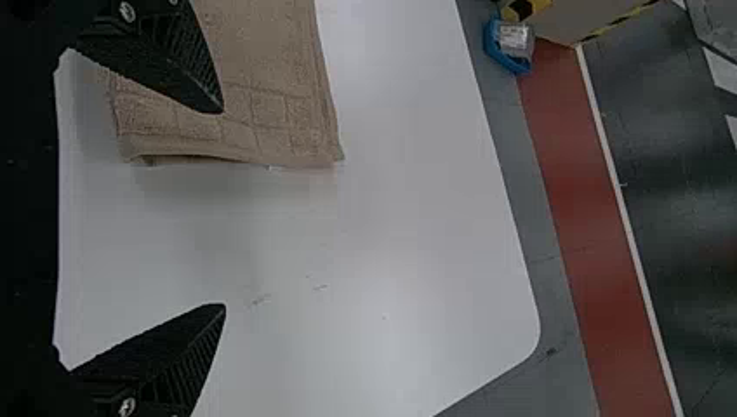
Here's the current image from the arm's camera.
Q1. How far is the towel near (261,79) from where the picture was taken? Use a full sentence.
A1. The depth of the towel near (261,79) is 29.8 centimeters.

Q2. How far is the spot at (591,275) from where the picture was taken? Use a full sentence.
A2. The depth of the spot at (591,275) is 209.5 centimeters.

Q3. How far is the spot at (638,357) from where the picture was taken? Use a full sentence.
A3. The depth of the spot at (638,357) is 220.7 centimeters.

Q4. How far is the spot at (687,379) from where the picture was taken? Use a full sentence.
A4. The depth of the spot at (687,379) is 251.3 centimeters.

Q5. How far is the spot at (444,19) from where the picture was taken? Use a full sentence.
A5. The depth of the spot at (444,19) is 46.6 centimeters.

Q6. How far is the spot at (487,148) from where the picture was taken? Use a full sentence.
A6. The depth of the spot at (487,148) is 45.8 centimeters.

